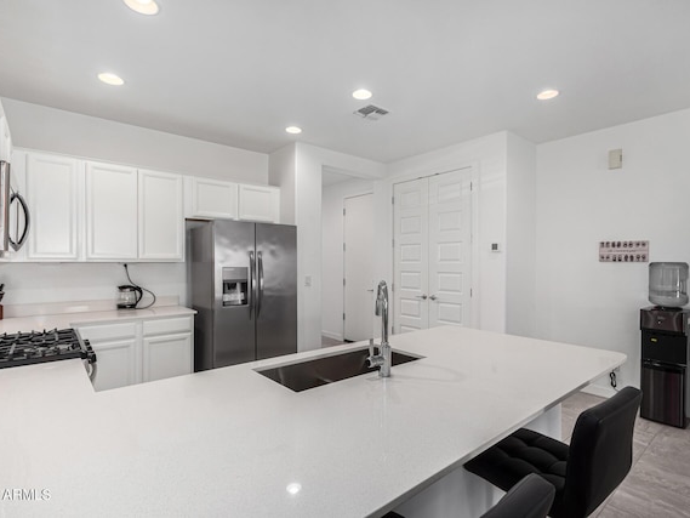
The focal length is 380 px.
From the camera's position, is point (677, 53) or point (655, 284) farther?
point (655, 284)

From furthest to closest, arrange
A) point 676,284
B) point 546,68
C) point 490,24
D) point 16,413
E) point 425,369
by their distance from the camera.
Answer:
point 676,284, point 546,68, point 490,24, point 425,369, point 16,413

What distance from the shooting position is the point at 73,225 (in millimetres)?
3074

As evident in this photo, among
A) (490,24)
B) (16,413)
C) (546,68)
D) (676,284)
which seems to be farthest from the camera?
(676,284)

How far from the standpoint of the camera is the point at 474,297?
4018 millimetres

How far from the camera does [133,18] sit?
6.71 ft

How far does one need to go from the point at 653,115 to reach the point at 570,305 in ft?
6.18

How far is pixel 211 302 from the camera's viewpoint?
336 centimetres

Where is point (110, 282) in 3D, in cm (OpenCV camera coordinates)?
(-215, 21, 352)

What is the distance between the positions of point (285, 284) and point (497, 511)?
324 cm

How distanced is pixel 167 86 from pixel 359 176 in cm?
253

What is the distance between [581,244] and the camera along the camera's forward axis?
3.81 metres

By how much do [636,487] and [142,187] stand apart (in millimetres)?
4219

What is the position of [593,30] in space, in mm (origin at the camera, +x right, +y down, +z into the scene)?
(1383, -1267, 2077)

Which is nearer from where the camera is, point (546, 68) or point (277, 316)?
point (546, 68)

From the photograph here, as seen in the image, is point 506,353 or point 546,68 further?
point 546,68

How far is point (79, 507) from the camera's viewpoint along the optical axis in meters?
0.72

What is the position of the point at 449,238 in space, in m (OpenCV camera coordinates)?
(1.19, -0.23, 4.30)

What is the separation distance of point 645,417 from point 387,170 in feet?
12.2

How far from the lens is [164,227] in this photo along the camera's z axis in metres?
3.52

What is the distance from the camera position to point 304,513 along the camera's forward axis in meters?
0.72

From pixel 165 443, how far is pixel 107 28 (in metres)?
2.27

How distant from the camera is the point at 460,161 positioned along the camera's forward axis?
4.15m
